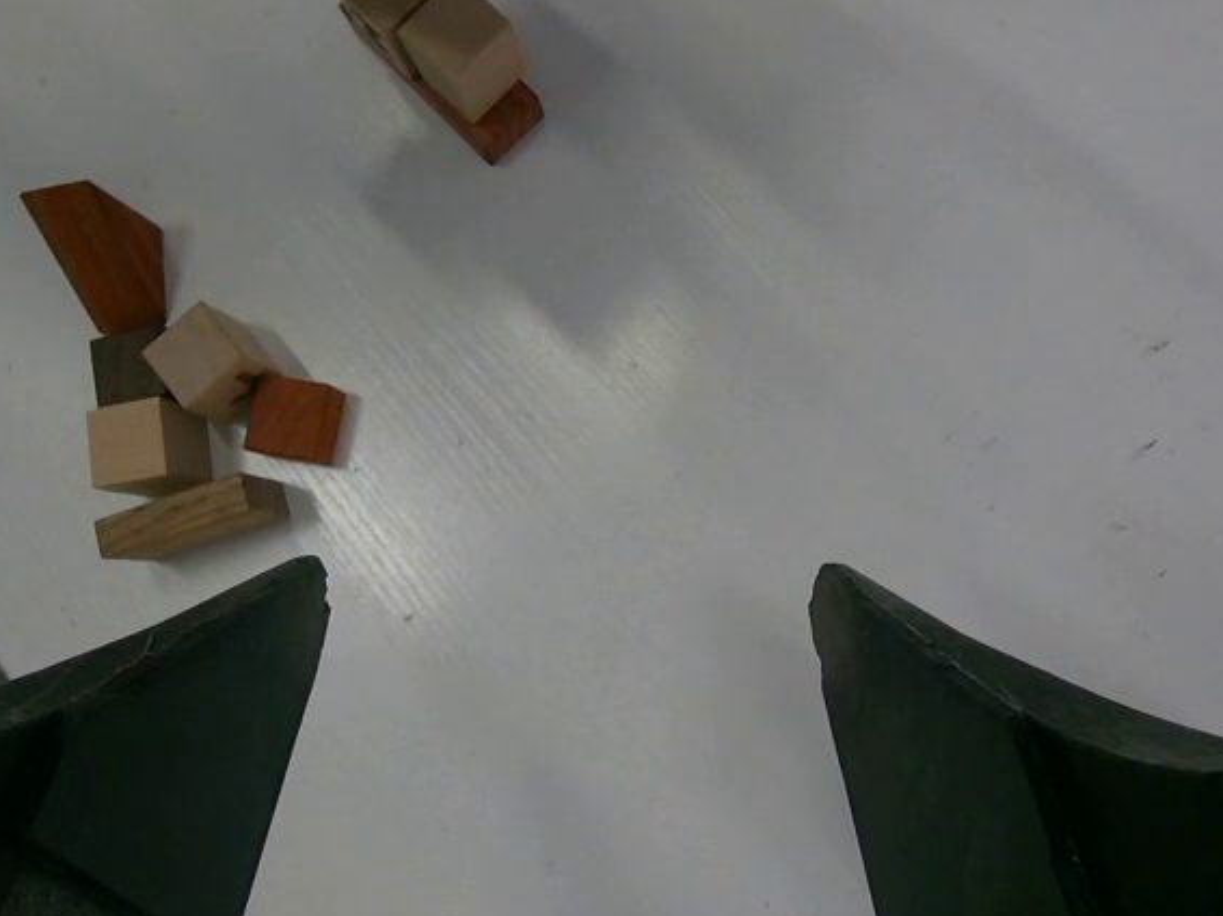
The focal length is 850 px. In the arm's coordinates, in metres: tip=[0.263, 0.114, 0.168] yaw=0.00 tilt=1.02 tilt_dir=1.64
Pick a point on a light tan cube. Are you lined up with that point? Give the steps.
Light tan cube: pixel (150, 448)
Going straight down, the gripper lands at: (640, 587)
Gap right in the image ≈ -0.173 m
Gap up in the image ≈ 0.049 m
Image right, in the arm's axes = (cos(yaw), sin(yaw)) = (cos(0.00), sin(0.00)) = (1.000, 0.000)
Image up, in the arm's axes = (-sin(yaw), cos(yaw)) = (0.000, 1.000)
Move = gap right × image right + gap up × image up = -0.173 × (1.000, 0.000) + 0.049 × (0.000, 1.000) = (-0.173, 0.049) m
Goal = tip + move = (0.263, 0.114) + (-0.173, 0.049) = (0.090, 0.163) m
Distance to move = √((-0.173)² + 0.049²) = 0.180 m
Lined up (within 0.02 m)? 0.180 ≥ 0.02, so no
